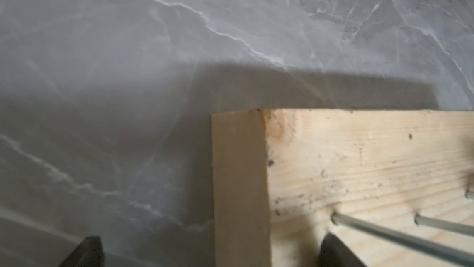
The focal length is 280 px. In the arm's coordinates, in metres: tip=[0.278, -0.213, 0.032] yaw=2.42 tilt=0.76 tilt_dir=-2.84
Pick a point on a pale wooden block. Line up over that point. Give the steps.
Pale wooden block: pixel (377, 166)
Spot straight below the gripper: (181, 232)
Offset right in the image ≈ 0.071 m
Offset up in the image ≈ 0.025 m
Image right, in the arm's axes = (cos(yaw), sin(yaw)) = (cos(2.42), sin(2.42)) = (-0.751, 0.661)
Image up, in the arm's axes = (-sin(yaw), cos(yaw)) = (-0.661, -0.751)
Move = offset right · image right + offset up · image up = 0.071 · (-0.751, 0.661) + 0.025 · (-0.661, -0.751) = (-0.070, 0.028) m
Target = tip + move = (0.278, -0.213) + (-0.070, 0.028) = (0.208, -0.185) m
Length of the move = √((-0.070)² + 0.028²) = 0.075 m
Lined up already (within 0.02 m)? 0.075 ≥ 0.02, so no
